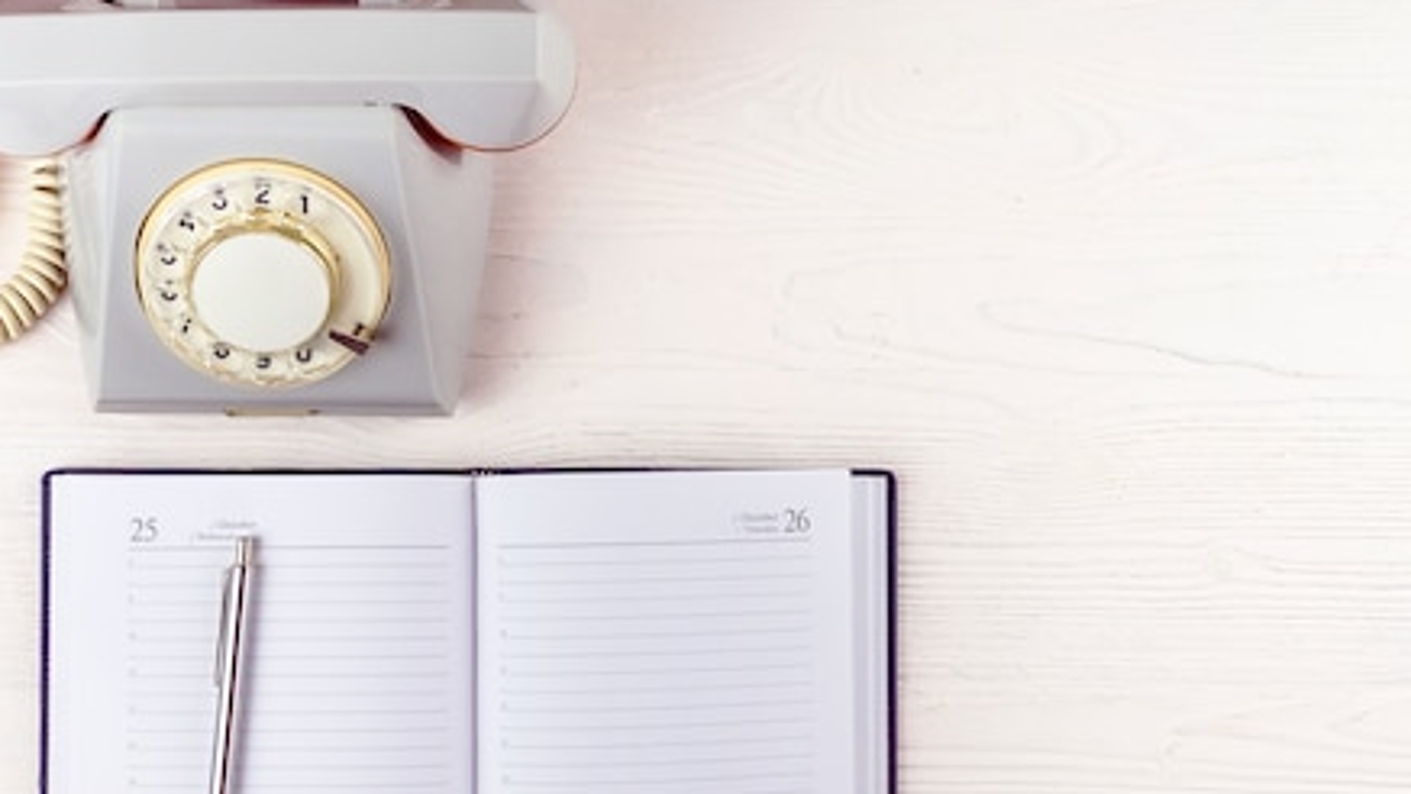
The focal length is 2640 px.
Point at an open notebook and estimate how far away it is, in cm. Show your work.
Location: (469, 763)
Endpoints: (43, 776), (889, 750)
Span in the image = √((889 − 43)² + (776 − 750)²) = 846 px
Actual span ≈ 30.2 cm
Depth = focal length × actual span ÷ span in the image = 2640 × 30.2 ÷ 846 = 94.2 cm
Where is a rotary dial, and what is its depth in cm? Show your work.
Location: (263, 272)
Endpoints: (140, 243), (385, 301)
Span in the image = √((385 − 140)² + (301 − 243)²) = 252 px
Actual span ≈ 8.3 cm
Depth = focal length × actual span ÷ span in the image = 2640 × 8.3 ÷ 252 = 87.0 cm
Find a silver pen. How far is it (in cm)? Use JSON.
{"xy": [227, 714], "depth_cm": 92.7}
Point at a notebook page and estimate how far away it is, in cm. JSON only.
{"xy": [298, 766], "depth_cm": 93.7}
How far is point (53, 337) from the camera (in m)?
0.946
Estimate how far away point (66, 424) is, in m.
0.949
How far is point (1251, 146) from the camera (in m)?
0.965
